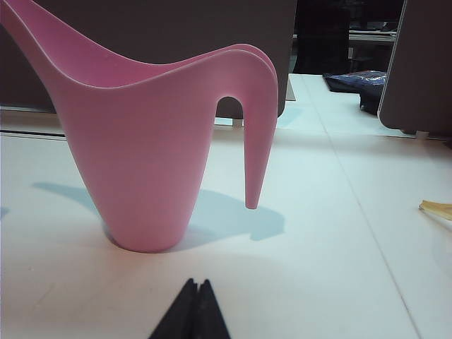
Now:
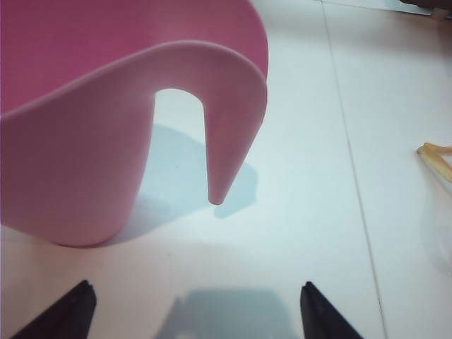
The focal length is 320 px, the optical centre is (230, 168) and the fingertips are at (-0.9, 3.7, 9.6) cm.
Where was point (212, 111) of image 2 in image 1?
[248, 106]
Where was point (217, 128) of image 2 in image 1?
[251, 118]
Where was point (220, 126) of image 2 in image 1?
[253, 116]
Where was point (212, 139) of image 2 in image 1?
[248, 130]
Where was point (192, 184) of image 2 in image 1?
[231, 220]
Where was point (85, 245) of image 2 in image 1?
[148, 250]
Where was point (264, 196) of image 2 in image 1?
[290, 230]
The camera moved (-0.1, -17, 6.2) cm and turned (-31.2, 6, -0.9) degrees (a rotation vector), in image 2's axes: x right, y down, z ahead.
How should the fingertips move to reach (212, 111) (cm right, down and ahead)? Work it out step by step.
Match in image 1: (248, 106)
Lens distortion: small
Corrected for the turn = (248, 106) rotated by (31.2, -6, 0.9) degrees = (217, -122)
Disparity in y = -122 - 111 = -233 px
Pixels from centre = -122 - 168 = -290 px
Depth = (focal length · move down - pixels from centre · move ahead) / disparity = (320 · (-17) - (-290) · 6.2) / (-233) = (-5440 - (-1798)) / (-233) = -3642 / (-233) = 15.6 cm
Right of the camera = (x - centre x) · depth / focal length = (212 - 230) · 15.6 / 320 = -0.9 cm
Down from the camera = (y - centre y) · depth / focal length = (111 - 168) · 15.6 / 320 = -2.8 cm
Offset = (right, down, depth) - fingertips = (-0.9, -2.8, 15.6) - (-0.9, 3.7, 9.6) = (0.0, -6.5, 6.0) cm
Between the fingers? no
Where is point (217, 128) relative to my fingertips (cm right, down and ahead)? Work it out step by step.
Match in image 1: (251, 118)
Lens distortion: small
Corrected for the turn = (251, 118) rotated by (31.2, -6, 0.9) degrees = (220, -101)
Disparity in y = -101 - 128 = -229 px
Pixels from centre = -101 - 168 = -269 px
Depth = (focal length · move down - pixels from centre · move ahead) / disparity = (320 · (-17) - (-269) · 6.2) / (-229) = (-5440 - (-1667.8)) / (-229) = -3772.2 / (-229) = 16.5 cm
Right of the camera = (x - centre x) · depth / focal length = (217 - 230) · 16.5 / 320 = -0.7 cm
Down from the camera = (y - centre y) · depth / focal length = (128 - 168) · 16.5 / 320 = -2.1 cm
Offset = (right, down, depth) - fingertips = (-0.7, -2.1, 16.5) - (-0.9, 3.7, 9.6) = (0.2, -5.8, 6.9) cm
Between the fingers? no
